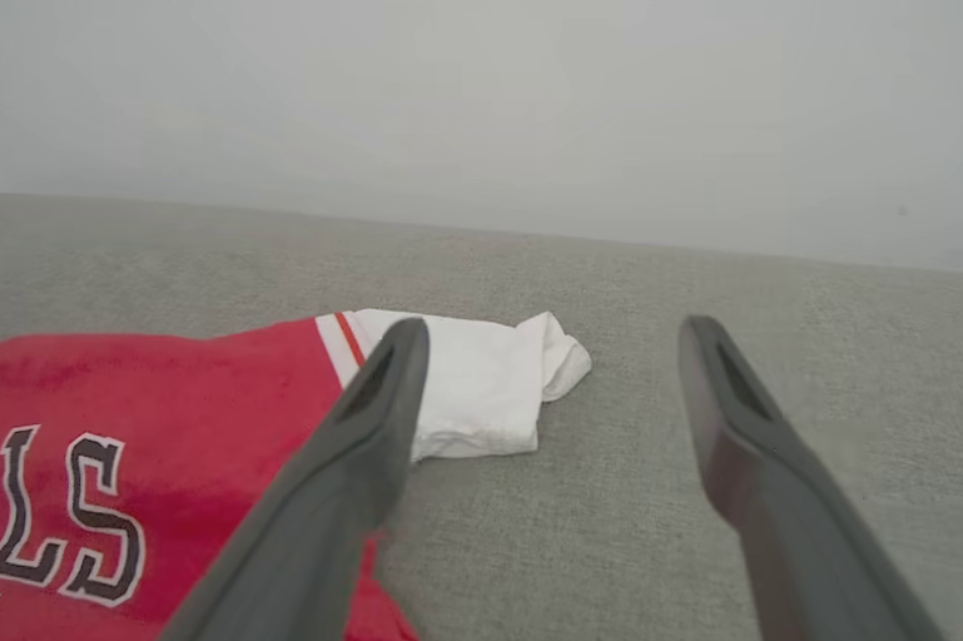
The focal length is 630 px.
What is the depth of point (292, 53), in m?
0.521
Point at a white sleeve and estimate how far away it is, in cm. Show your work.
Position in the image: (539, 364)
Edges: (465, 456), (468, 321)
Size in the image = √((468 - 465)² + (456 - 321)²) = 135 px
Real size ≈ 5.9 cm
Depth = focal length · real size / size in the image = 630 · 5.9 / 135 = 27.5 cm
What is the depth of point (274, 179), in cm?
60.1
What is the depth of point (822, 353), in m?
0.307
